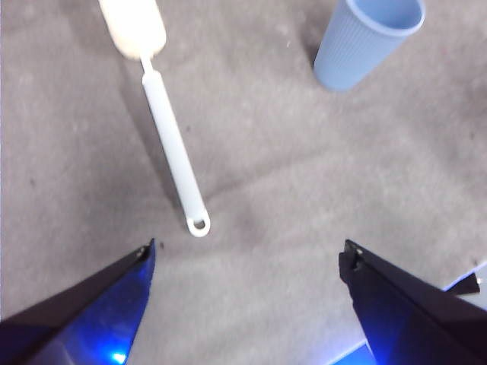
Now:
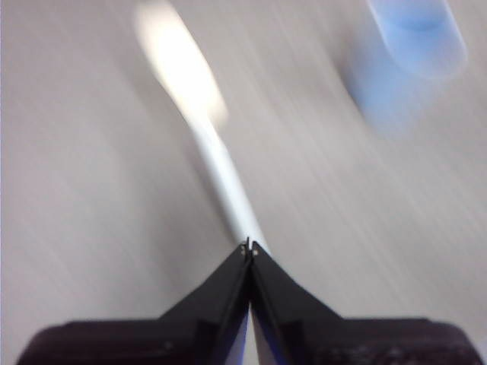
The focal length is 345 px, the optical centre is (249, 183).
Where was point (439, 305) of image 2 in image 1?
hidden
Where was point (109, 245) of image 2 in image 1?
[29, 190]
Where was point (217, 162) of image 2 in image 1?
[160, 107]
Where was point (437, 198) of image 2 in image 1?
[381, 164]
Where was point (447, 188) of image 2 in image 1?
[390, 155]
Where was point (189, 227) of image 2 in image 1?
[124, 177]
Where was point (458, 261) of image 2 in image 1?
[392, 226]
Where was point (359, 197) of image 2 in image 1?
[307, 158]
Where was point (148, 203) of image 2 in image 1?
[78, 147]
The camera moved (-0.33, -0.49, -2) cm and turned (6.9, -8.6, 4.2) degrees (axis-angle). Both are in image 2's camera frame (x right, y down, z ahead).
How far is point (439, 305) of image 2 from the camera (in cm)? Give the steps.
Match in image 1: hidden, so can't triangulate
Depth by eye ≈ 32.4 cm
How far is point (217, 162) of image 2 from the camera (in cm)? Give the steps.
Match in image 1: (160, 107)
Lens distortion: small
Without the rotation = (160, 107) rotated by (-6.9, 8.6, -4.2) degrees = (211, 156)
Parallax in x = 211 - 217 = -6 px, too small to triangulate
Depth by eye ≈ 36.3 cm
